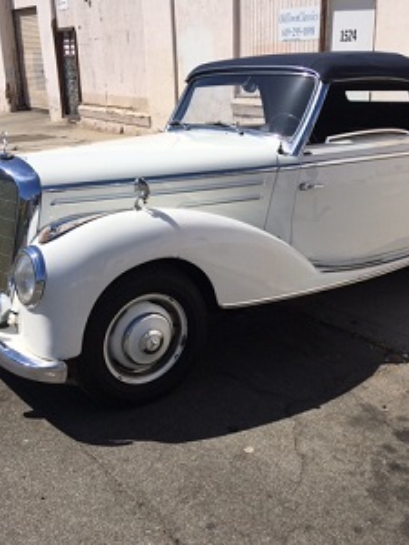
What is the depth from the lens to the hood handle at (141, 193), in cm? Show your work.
Edge pixels: (141, 177), (141, 209)
True span across the line of sight ≈ 13.9 cm
Apparent span = 209 − 177 = 32 px
Focal length ≈ 610 px
Depth = focal length × true span ÷ apparent span = 610 × 13.9 ÷ 32 = 265.0 cm
